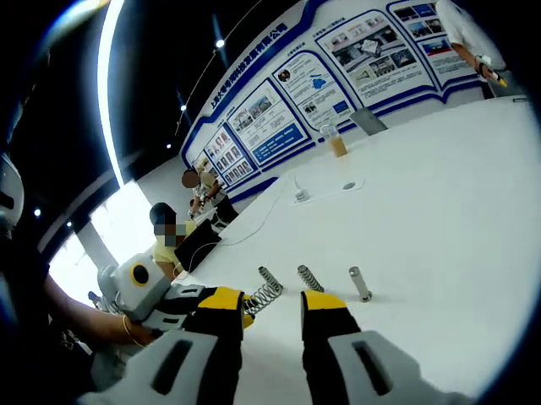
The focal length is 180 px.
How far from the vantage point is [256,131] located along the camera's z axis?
265.4cm

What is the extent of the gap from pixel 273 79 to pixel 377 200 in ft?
7.701

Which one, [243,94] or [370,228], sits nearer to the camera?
[370,228]

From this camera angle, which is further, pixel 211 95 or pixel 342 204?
pixel 211 95

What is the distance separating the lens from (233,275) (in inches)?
17.16

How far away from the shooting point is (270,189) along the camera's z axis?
1.098m

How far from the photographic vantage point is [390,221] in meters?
0.263

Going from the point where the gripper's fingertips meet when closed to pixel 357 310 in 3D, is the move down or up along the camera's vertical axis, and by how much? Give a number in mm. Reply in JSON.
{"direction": "down", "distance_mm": 61}

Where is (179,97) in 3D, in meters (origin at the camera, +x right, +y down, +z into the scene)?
(-1.880, -2.232, 2.674)

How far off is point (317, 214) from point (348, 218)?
114mm

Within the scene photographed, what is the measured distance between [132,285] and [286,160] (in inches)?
108.55

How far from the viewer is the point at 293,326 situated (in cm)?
20.6

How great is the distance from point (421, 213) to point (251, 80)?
270.1 cm

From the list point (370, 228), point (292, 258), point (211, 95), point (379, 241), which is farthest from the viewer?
point (211, 95)

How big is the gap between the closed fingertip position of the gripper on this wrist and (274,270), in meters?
0.242

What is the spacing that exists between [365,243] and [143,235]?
4784 mm

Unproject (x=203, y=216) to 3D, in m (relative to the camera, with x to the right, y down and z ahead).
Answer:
(-0.994, 0.107, 2.377)

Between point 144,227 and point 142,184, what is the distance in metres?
1.157

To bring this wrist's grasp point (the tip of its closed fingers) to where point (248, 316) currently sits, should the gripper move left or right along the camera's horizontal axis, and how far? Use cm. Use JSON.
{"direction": "left", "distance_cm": 2.5}

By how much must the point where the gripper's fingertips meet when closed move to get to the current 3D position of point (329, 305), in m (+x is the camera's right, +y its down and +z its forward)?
(0.026, -0.010, -0.043)

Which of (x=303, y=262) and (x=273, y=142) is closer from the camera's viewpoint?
(x=303, y=262)

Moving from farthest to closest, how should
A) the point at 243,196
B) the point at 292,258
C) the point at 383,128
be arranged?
the point at 243,196 > the point at 383,128 > the point at 292,258

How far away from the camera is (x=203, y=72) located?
2135 mm

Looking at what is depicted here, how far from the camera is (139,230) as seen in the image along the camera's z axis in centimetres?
350.2

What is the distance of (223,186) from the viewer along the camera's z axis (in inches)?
164.77

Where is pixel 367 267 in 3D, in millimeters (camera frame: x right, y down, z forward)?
(134, 84, 221)

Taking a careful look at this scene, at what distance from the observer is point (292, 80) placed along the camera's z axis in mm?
1820
